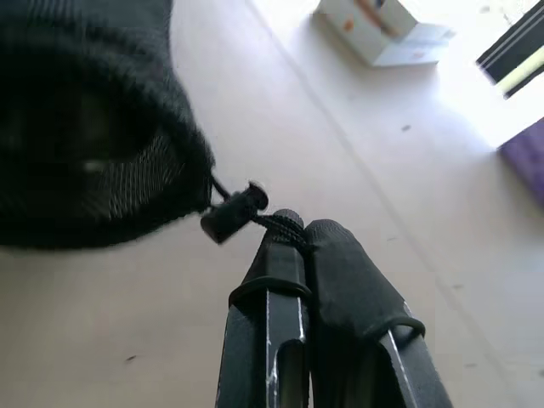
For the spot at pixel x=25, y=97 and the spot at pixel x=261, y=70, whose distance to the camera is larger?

the spot at pixel x=261, y=70

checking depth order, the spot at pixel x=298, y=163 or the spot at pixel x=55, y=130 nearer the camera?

the spot at pixel x=55, y=130

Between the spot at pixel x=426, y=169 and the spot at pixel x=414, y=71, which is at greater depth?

the spot at pixel x=414, y=71

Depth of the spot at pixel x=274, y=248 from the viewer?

7 cm

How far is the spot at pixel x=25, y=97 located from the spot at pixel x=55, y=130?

1 cm

